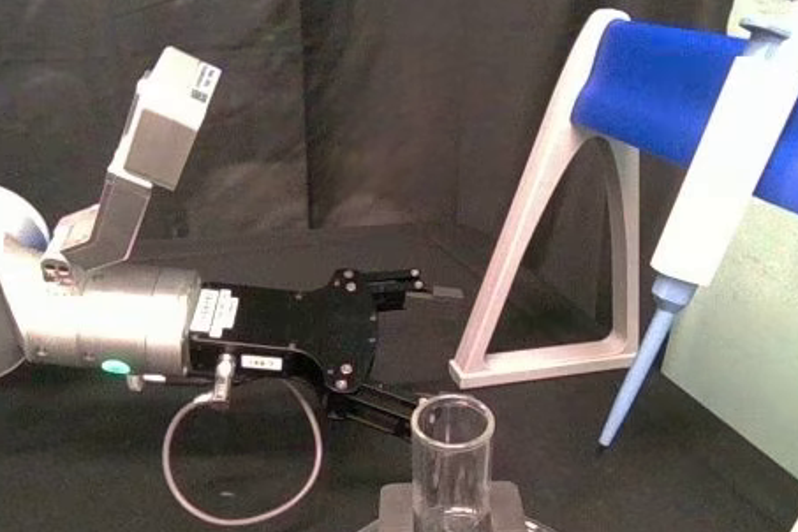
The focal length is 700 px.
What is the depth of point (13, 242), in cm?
34.6
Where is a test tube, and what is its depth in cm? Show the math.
Pixel: (451, 423)
Opposite edges: (414, 520), (490, 520)
Size in the image = 490 − 414 = 76 px
Physical size ≈ 1.5 cm
Distance from the camera = focal length × physical size ÷ size in the image = 700 × 1.5 ÷ 76 = 13.8 cm
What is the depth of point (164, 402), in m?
0.487
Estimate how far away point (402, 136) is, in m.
0.817
